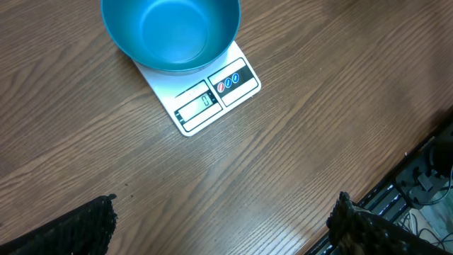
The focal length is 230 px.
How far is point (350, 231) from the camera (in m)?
0.086
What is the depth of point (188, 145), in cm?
36.2
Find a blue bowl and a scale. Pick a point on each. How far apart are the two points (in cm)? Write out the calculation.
Blue bowl: at (173, 34), depth ~ 34.6 cm
Scale: at (199, 95), depth ~ 35.6 cm
Gap in the image plane ~ 9.8 cm
Depth gap = 35.6 - 34.6 = 1.0 cm
Total distance = sqrt(gap in the image plane**2 + depth gap**2) = sqrt(9.8**2 + 1.0**2) = 9.9 cm
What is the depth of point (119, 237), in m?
0.330
